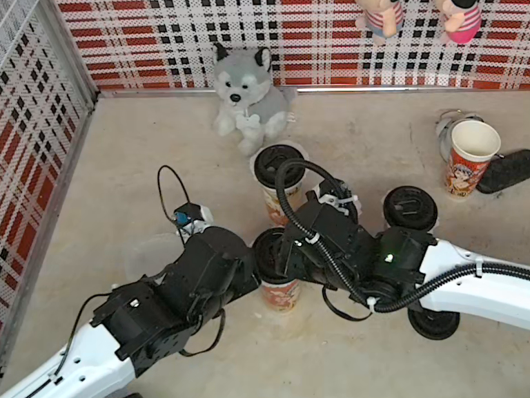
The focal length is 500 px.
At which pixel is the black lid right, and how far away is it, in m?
(414, 202), 0.823 m
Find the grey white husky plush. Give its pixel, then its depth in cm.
(253, 106), 105.0 cm
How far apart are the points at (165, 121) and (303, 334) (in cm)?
59.7
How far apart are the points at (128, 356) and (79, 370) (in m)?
0.04
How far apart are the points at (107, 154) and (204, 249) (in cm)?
68.1
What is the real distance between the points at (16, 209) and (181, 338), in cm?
62.0
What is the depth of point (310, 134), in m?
1.15
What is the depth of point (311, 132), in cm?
115.7
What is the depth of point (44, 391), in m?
0.46
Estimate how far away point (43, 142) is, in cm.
108.0
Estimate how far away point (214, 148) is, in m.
1.14
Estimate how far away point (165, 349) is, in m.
0.52
